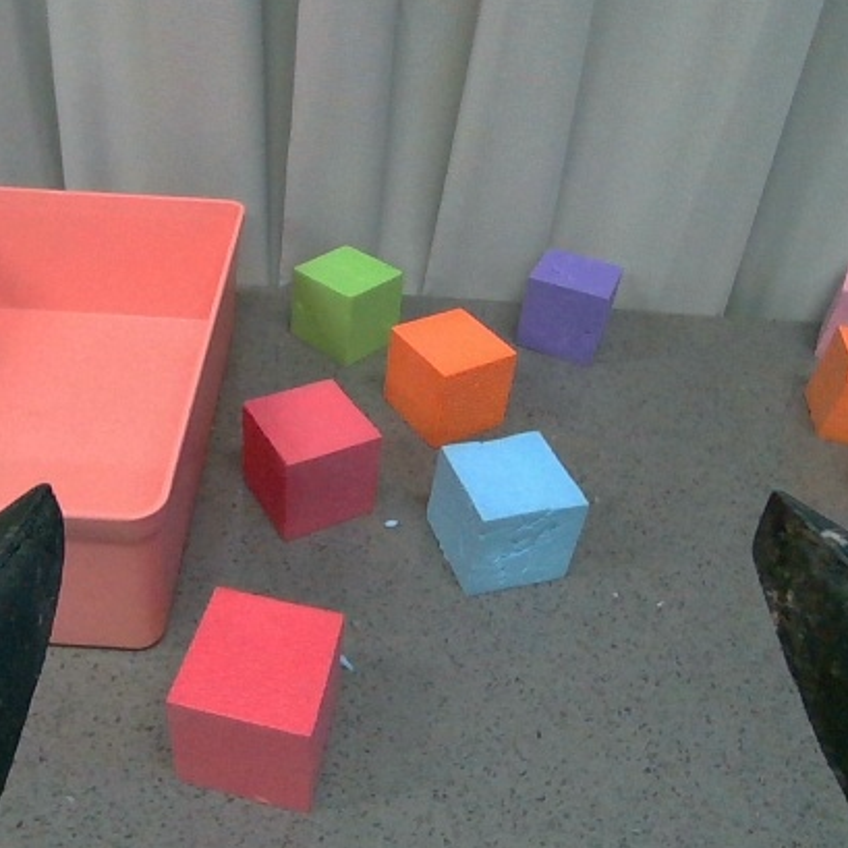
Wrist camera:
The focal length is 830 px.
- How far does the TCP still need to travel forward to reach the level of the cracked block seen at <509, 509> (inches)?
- About 9.9 in
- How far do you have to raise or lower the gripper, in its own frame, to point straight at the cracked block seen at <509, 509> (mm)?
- 208 mm down
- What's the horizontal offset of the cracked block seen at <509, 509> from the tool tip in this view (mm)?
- 84 mm right
